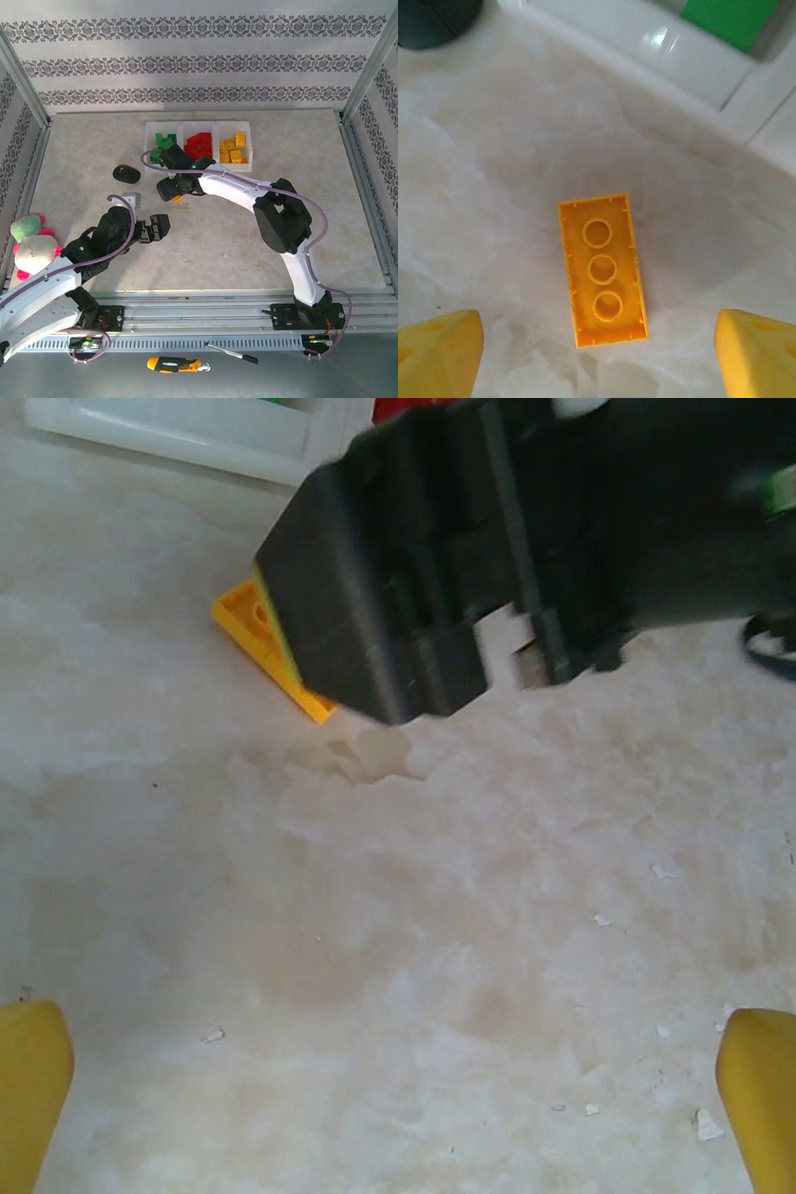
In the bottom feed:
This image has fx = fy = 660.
- The gripper tips — how far from the brick near [260, 637]? Round it.
- Roughly 0.20 metres
